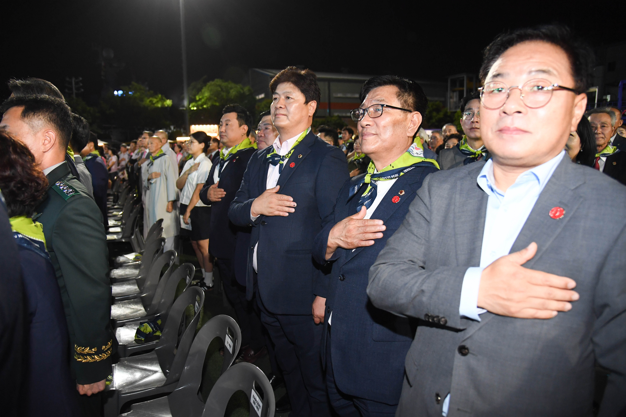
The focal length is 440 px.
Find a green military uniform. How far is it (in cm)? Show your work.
Pixel: (80, 272)
Edge pixels: (61, 164), (97, 381)
Span in pixels = sqrt((97 - 61)**2 + (381 - 164)**2) = 220 px
True span ~ 59.8 cm
Distance from the camera = focal length * true span / span in pixels = 440 * 59.8 / 220 = 119.6 cm
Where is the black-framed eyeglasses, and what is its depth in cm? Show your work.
Pixel: (527, 92)
Edge pixels: (481, 96), (575, 90)
Span in pixels = sqrt((575 - 481)**2 + (96 - 90)**2) = 94 px
True span ~ 17.1 cm
Distance from the camera = focal length * true span / span in pixels = 440 * 17.1 / 94 = 80.0 cm
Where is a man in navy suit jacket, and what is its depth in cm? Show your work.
Pixel: (228, 230)
Edge pixels: (226, 106), (243, 357)
Span in pixels = sqrt((243 - 226)**2 + (357 - 106)**2) = 252 px
True span ~ 141.0 cm
Distance from the camera = focal length * true span / span in pixels = 440 * 141.0 / 252 = 246.2 cm
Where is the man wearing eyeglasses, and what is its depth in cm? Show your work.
Pixel: (469, 139)
Edge pixels: (455, 167), (478, 92)
Span in pixels = sqrt((478 - 455)**2 + (167 - 92)**2) = 78 px
True span ~ 40.6 cm
Distance from the camera = focal length * true span / span in pixels = 440 * 40.6 / 78 = 229.0 cm
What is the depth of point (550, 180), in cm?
79.3
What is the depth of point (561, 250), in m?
0.747
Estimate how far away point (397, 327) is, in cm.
114.3
